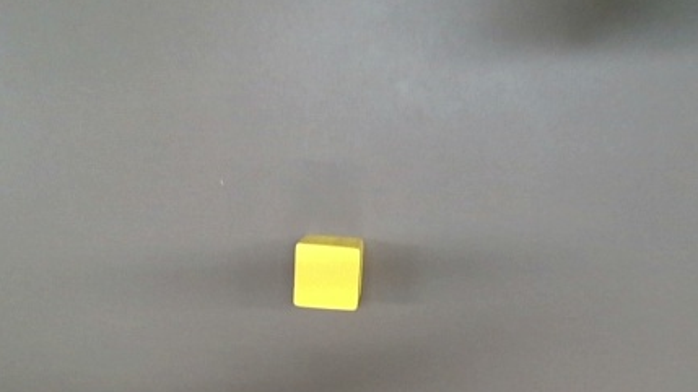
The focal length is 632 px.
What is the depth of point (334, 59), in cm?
49.1
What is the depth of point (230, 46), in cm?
49.0
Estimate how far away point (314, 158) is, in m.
0.508
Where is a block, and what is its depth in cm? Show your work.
Position in the image: (326, 275)
Endpoints: (328, 236), (328, 310)
Size in the image = 310 - 236 = 74 px
True size ≈ 5.6 cm
Distance from the camera = focal length · true size / size in the image = 632 · 5.6 / 74 = 47.8 cm
